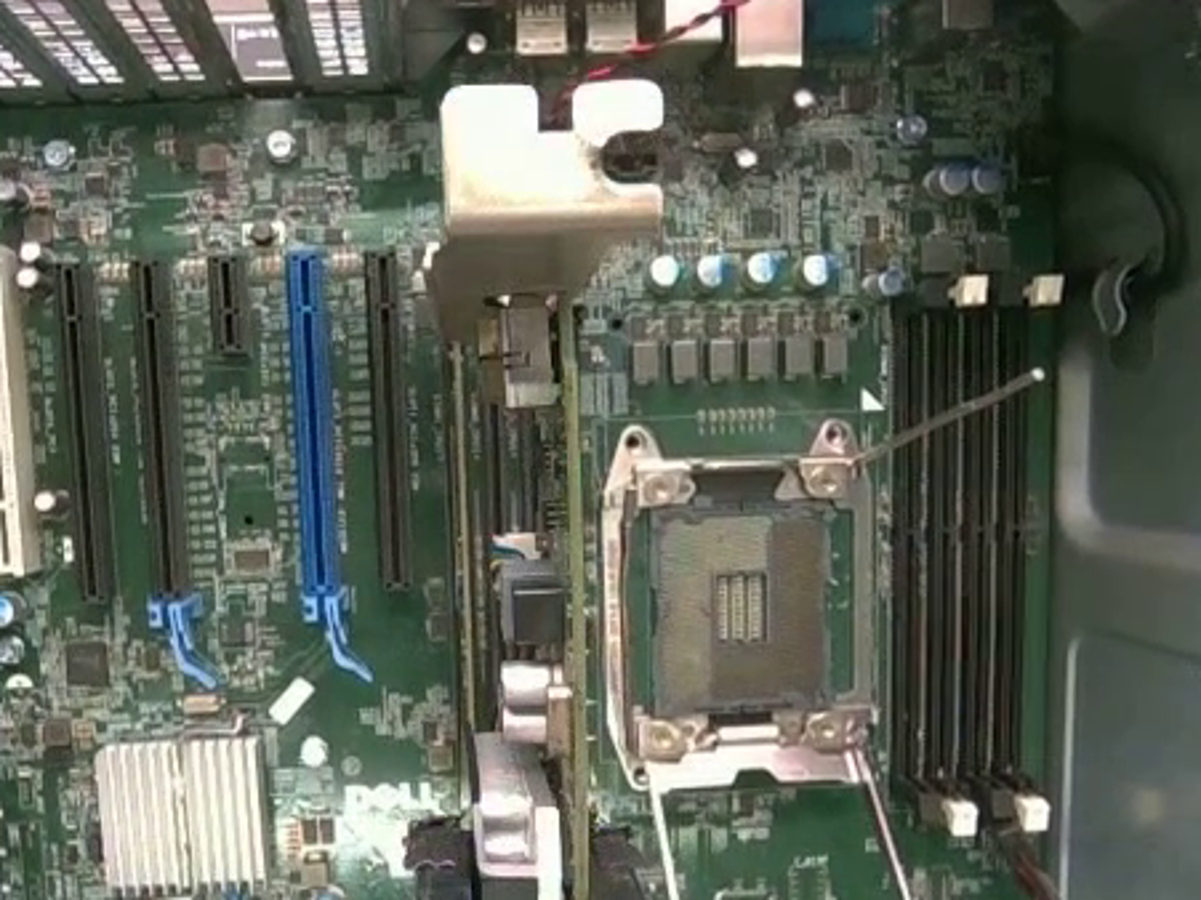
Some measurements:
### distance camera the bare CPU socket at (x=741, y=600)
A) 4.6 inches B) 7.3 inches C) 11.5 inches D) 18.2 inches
C)

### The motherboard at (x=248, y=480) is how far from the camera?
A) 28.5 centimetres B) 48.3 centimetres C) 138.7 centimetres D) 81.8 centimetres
A)

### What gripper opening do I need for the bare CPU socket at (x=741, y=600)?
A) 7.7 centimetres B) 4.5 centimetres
A)

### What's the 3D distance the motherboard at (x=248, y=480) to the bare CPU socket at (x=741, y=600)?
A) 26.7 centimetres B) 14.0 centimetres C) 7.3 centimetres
B)

